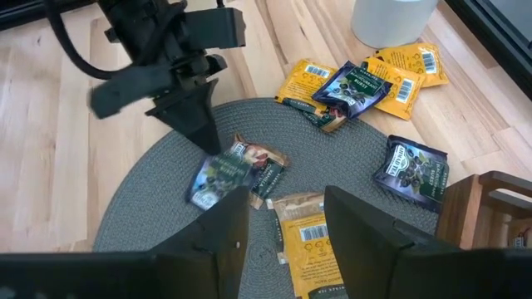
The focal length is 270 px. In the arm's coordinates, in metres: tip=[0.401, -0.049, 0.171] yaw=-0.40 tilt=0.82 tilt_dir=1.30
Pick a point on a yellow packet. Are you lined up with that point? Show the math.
Yellow packet: pixel (306, 241)
Where the gripper would land if it went straight down: (298, 246)
Offset right in the picture ~ 0.008 m
Offset up in the picture ~ 0.004 m
Picture right, in the arm's axes = (cos(yaw), sin(yaw)) = (cos(-0.40), sin(-0.40)) = (0.921, -0.389)
Picture up, in the arm's axes = (-sin(yaw), cos(yaw)) = (0.389, 0.921)
Move = offset right * picture right + offset up * picture up = 0.008 * (0.921, -0.389) + 0.004 * (0.389, 0.921) = (0.009, 0.001) m
Goal = tip + move = (0.401, -0.049) + (0.009, 0.001) = (0.410, -0.048) m
Length of the move = sqrt(0.009**2 + 0.001**2) = 0.009 m
Lined up (within 0.02 m)? 0.009 < 0.02, so yes
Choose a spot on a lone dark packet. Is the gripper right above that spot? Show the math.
Lone dark packet: pixel (411, 169)
Where the gripper would land if it went straight down: (298, 246)
Offset right in the picture ~ 0.116 m
Offset up in the picture ~ 0.070 m
Picture right, in the arm's axes = (cos(yaw), sin(yaw)) = (cos(-0.40), sin(-0.40)) = (0.921, -0.389)
Picture up, in the arm's axes = (-sin(yaw), cos(yaw)) = (0.389, 0.921)
Move = offset right * picture right + offset up * picture up = 0.116 * (0.921, -0.389) + 0.070 * (0.389, 0.921) = (0.134, 0.019) m
Goal = tip + move = (0.401, -0.049) + (0.134, 0.019) = (0.535, -0.030) m
Length of the move = sqrt(0.134**2 + 0.019**2) = 0.135 m
Lined up (within 0.02 m)? 0.135 >= 0.02, so no
